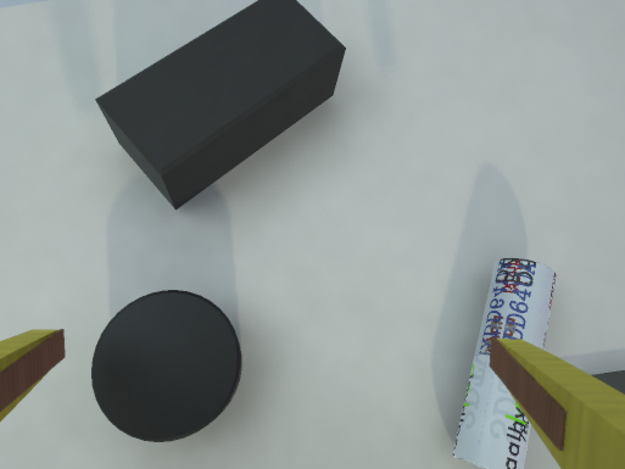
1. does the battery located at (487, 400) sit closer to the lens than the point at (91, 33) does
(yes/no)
yes
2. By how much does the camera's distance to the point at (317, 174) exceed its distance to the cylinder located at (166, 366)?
Behind the cylinder located at (166, 366), at a greater camera distance, sits the point at (317, 174), by 5.0 centimetres.
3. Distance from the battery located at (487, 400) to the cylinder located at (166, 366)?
The distance from the cylinder located at (166, 366) to the battery located at (487, 400) is 10.1 centimetres.
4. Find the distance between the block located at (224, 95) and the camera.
The block located at (224, 95) appears at a camera distance of 16.1 centimetres.
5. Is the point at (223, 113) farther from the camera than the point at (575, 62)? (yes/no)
no
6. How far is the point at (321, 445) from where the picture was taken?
The depth of the point at (321, 445) is 16.4 centimetres.
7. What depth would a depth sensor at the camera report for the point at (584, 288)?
In camera coordinates, the point at (584, 288) has a depth of 19.2 centimetres.
